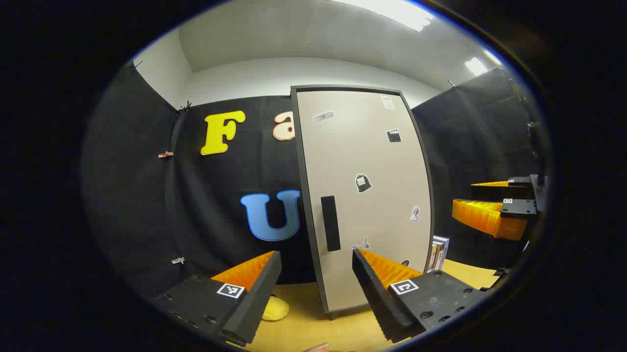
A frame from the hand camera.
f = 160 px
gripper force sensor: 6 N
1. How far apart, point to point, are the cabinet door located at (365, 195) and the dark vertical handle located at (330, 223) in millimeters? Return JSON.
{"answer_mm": 112}
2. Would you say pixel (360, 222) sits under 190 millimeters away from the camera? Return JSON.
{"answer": false}
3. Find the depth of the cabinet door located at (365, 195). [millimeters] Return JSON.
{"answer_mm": 361}
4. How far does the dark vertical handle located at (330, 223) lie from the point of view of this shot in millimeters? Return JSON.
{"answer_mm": 328}
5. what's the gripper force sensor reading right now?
the gripper force sensor reads 6 N.
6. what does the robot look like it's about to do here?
it seems to be reaching toward the handle of a pale door, probably to open it.
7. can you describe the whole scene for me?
a gripper with orange-lined fingers faces a pale door in a dark frame, with a dark handle and several stickers on it. black curtains hang around it, with big colorful letters on the left. another set of orange fingers shows up on the right, and there are bright lights on the ceiling.
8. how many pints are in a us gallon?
8 pints
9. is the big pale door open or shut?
it looks shut
